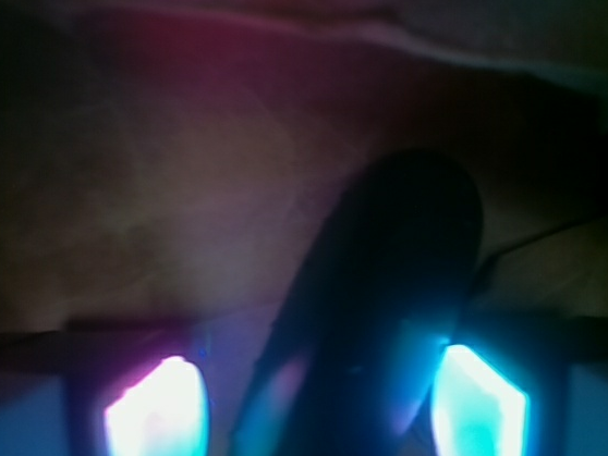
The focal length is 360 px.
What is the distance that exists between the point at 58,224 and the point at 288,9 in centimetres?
7.1

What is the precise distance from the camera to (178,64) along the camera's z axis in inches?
3.14

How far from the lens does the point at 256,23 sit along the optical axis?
0.263 ft

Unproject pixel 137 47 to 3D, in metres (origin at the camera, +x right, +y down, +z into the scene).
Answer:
(-0.038, -0.041, 0.078)

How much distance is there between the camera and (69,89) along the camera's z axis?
0.077 m

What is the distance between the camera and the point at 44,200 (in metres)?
0.077

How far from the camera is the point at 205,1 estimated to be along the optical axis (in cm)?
7.9

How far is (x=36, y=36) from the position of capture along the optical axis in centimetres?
7.5

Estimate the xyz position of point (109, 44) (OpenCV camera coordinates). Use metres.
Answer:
(-0.044, -0.042, 0.077)

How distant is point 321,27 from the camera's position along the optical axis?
0.080 metres

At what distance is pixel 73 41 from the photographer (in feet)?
0.250

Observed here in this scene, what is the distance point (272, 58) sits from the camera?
3.21 inches

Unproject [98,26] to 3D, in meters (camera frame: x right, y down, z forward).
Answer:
(-0.047, -0.046, 0.077)
